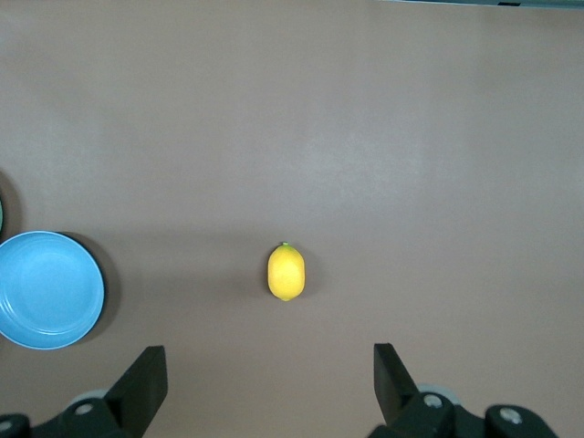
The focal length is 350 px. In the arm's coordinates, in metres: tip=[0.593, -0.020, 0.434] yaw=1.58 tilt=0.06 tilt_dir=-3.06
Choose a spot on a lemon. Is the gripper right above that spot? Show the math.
Lemon: at (286, 262)
Going straight down, the gripper lands at: (286, 241)
Error right in the image ≈ 0.001 m
Error up in the image ≈ -0.027 m
Image right, in the arm's axes = (cos(yaw), sin(yaw)) = (cos(1.58), sin(1.58)) = (-0.009, 1.000)
Image up, in the arm's axes = (-sin(yaw), cos(yaw)) = (-1.000, -0.009)
Move = error right × image right + error up × image up = 0.001 × (-0.009, 1.000) + (-0.027) × (-1.000, -0.009) = (0.027, 0.001) m
Goal = tip + move = (0.593, -0.020) + (0.027, 0.001) = (0.620, -0.019) m
Distance to move = √(0.027² + 0.001²) = 0.027 m
Lined up (within 0.02 m)? 0.027 ≥ 0.02, so no
